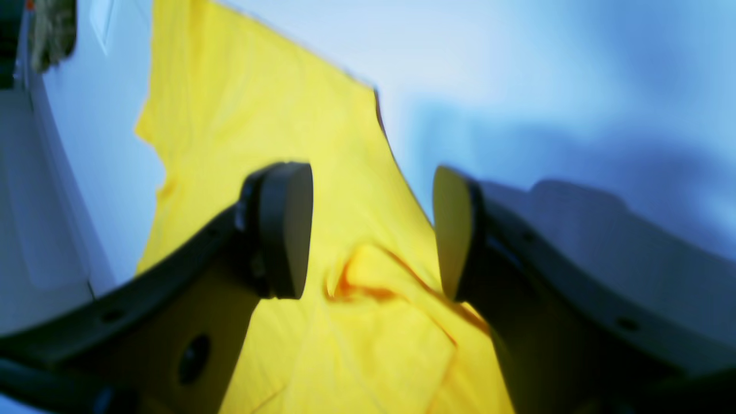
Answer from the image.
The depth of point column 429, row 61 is 18.8 centimetres.
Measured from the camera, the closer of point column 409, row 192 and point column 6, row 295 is point column 409, row 192.
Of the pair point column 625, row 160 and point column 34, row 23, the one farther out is point column 34, row 23.
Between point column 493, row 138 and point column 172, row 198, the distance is 40.7 centimetres.
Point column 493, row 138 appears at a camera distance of 17.1 centimetres.
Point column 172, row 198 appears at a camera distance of 41.3 centimetres.
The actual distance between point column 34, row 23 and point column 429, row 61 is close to 90.7 centimetres.
